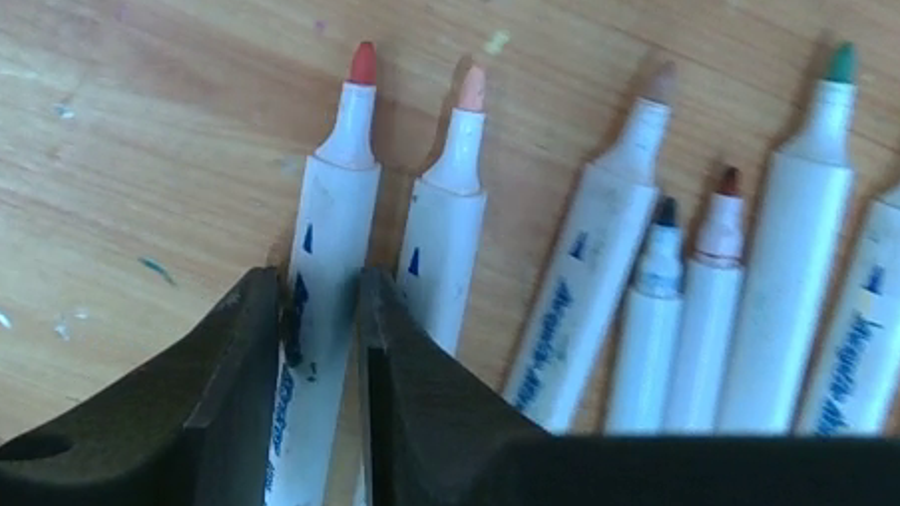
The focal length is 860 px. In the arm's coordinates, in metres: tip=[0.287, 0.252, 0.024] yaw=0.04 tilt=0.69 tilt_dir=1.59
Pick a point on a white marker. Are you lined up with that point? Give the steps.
White marker: pixel (339, 178)
Spot straight below the gripper: (318, 294)
Error right in the picture: about 0.003 m
Error up in the picture: about 0.021 m
Picture right, in the arm's axes = (cos(yaw), sin(yaw)) = (cos(0.04), sin(0.04)) = (0.999, 0.040)
Picture up, in the arm's axes = (-sin(yaw), cos(yaw)) = (-0.040, 0.999)
Move = error right * picture right + error up * picture up = 0.003 * (0.999, 0.040) + 0.021 * (-0.040, 0.999) = (0.002, 0.021) m
Target = tip + move = (0.287, 0.252) + (0.002, 0.021) = (0.289, 0.273) m
Distance to move = sqrt(0.002^2 + 0.021^2) = 0.021 m
Lined up (within 0.02 m)? 0.021 >= 0.02, so no
